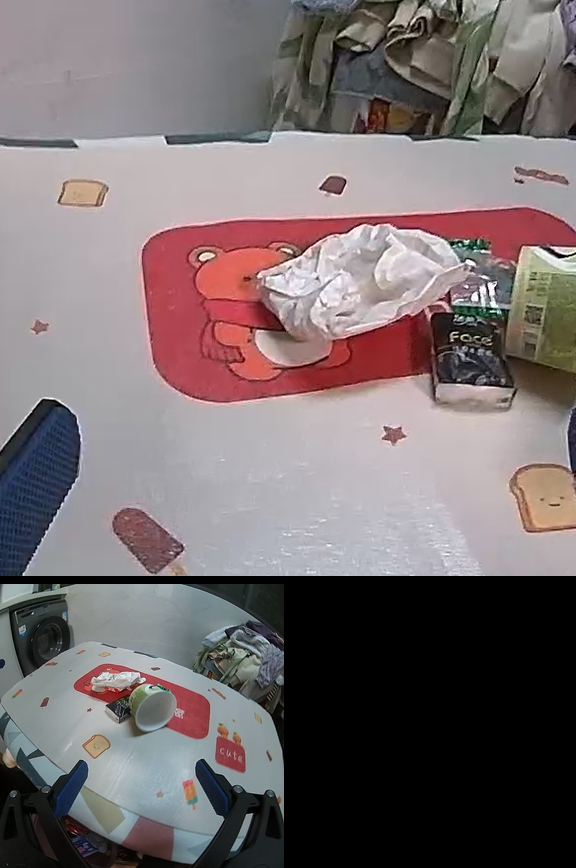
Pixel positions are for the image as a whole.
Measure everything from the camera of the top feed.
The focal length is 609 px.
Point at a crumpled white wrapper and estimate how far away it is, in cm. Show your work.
Location: (359, 284)
Endpoints: (272, 312), (451, 246)
Size in pixels = sqrt((451 - 272)^2 + (312 - 246)^2) = 191 px
Physical size: about 11.8 cm
Distance from the camera = focal length * physical size / size in pixels = 609 * 11.8 / 191 = 37.6 cm
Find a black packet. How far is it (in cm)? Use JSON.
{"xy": [470, 361], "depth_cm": 34.2}
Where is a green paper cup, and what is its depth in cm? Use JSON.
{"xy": [553, 304], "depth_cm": 32.8}
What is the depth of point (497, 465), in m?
0.299
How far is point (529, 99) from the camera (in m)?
0.907
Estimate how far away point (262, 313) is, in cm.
38.6
